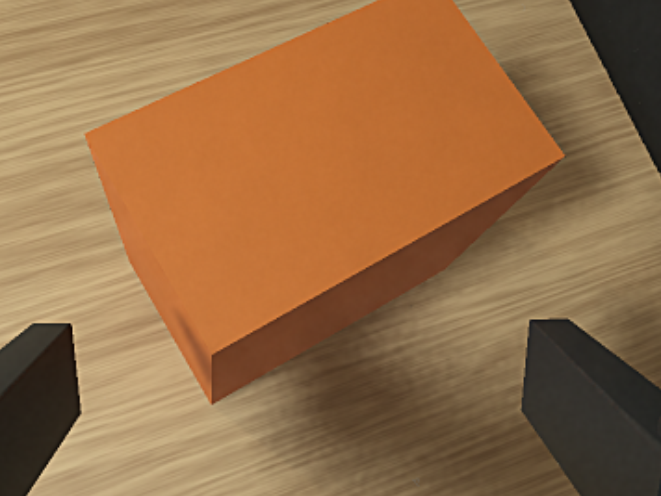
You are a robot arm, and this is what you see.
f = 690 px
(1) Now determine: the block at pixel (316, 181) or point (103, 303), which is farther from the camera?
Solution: I'd go with point (103, 303).
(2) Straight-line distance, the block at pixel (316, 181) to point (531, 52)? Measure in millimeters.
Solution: About 182 mm apart.
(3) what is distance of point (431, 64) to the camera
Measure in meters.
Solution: About 0.185 m from the camera.
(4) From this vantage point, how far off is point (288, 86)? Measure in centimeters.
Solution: Looks like 17.6 cm.
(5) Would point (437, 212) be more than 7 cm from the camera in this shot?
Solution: Yes.
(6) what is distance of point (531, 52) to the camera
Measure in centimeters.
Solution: I'd estimate 31.2 cm.
